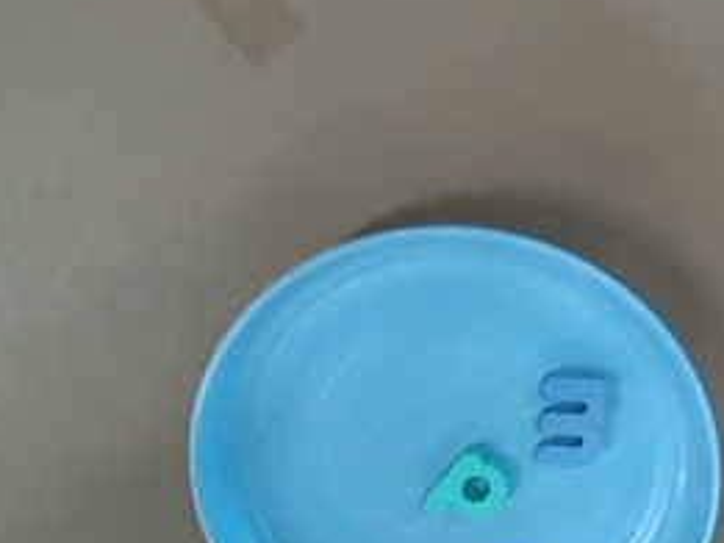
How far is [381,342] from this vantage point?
40.4 centimetres

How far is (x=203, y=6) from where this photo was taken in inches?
15.22

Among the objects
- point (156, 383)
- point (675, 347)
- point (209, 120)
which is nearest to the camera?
point (675, 347)

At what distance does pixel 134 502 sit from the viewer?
44.6 cm

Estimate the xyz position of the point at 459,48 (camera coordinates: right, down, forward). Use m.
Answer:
(0.034, -0.075, 0.375)

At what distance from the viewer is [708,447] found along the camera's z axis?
37.4 cm

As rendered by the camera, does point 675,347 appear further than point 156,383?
No

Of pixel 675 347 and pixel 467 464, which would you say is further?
pixel 467 464

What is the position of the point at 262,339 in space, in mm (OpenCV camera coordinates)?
(-36, 26, 403)

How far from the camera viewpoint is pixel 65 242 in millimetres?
419

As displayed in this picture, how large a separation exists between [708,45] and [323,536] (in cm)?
23.5

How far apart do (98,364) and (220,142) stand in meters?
0.102

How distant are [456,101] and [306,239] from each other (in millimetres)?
74

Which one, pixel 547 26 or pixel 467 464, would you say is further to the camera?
pixel 467 464

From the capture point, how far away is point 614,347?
1.266ft

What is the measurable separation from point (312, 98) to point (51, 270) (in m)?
0.120

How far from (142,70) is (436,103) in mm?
102

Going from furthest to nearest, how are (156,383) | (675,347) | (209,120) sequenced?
(156,383), (209,120), (675,347)

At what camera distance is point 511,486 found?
40.9 cm

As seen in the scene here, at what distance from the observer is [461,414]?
1.333 ft

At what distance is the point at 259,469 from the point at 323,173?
117 millimetres

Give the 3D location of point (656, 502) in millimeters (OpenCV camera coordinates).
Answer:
(113, 89, 398)

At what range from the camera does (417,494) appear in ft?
1.374
